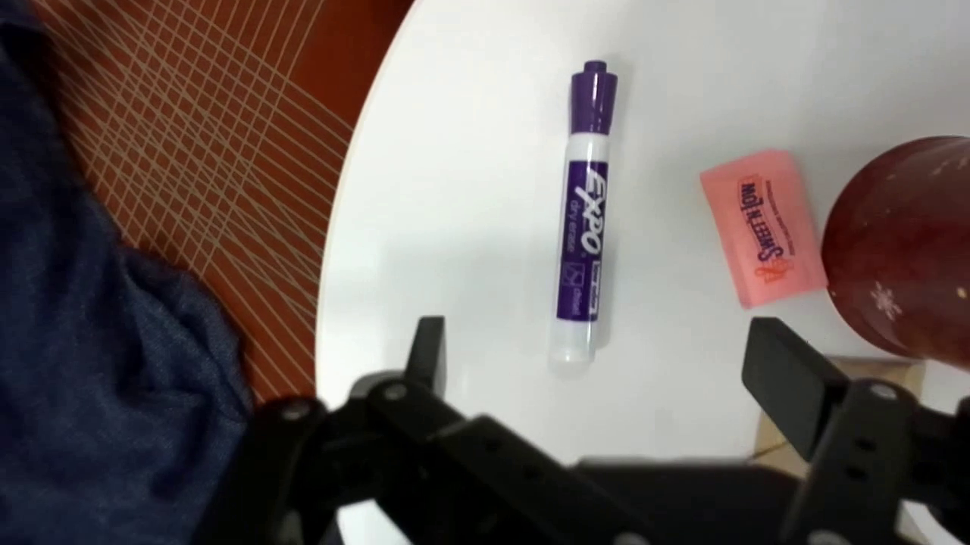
If I'm looking through this camera, how far away is the pink sweetener packet located at [765, 228]? Tell me briefly.
Answer:
About 8.7 inches from the camera.
